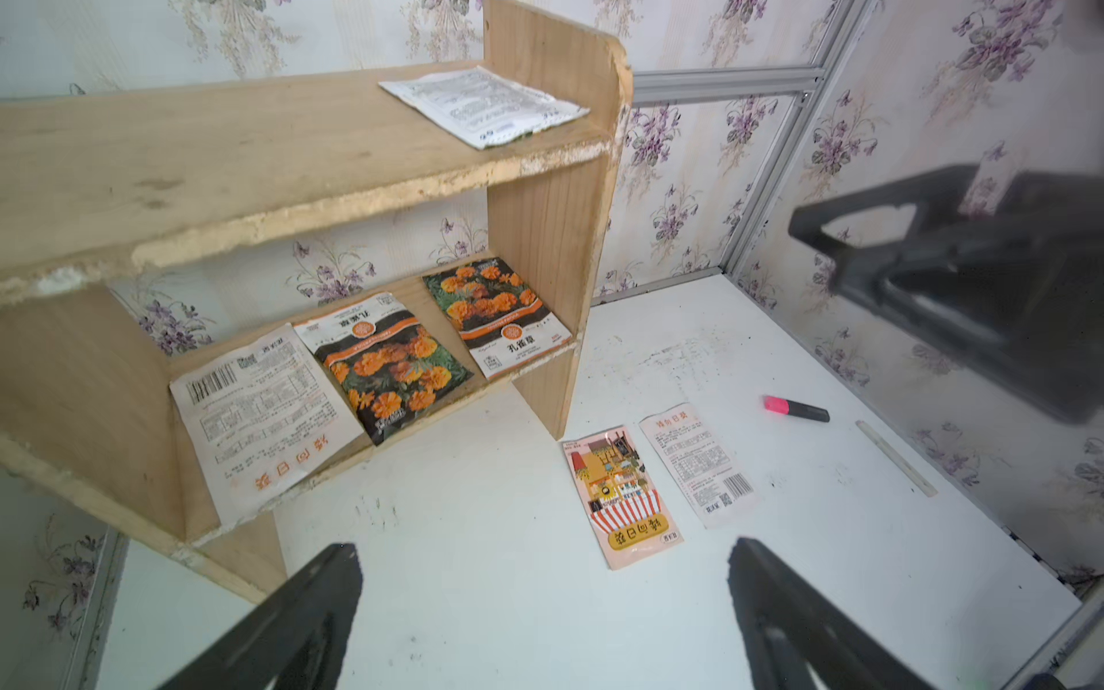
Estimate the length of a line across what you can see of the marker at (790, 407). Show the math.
Physical span: about 10.8 cm
Edges: (764, 402), (829, 416)
Span in pixels = sqrt((829 - 764)^2 + (416 - 402)^2) = 66 px
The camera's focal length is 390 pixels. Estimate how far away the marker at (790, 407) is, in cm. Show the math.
Depth = focal length * physical span / span in pixels = 390 * 10.8 / 66 = 63.8 cm
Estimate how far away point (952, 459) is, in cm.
66.9
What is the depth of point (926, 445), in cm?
70.0
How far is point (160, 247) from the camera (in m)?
0.17
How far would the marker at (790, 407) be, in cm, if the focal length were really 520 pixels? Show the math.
Depth = focal length * physical span / span in pixels = 520 * 10.8 / 66 = 85.1 cm
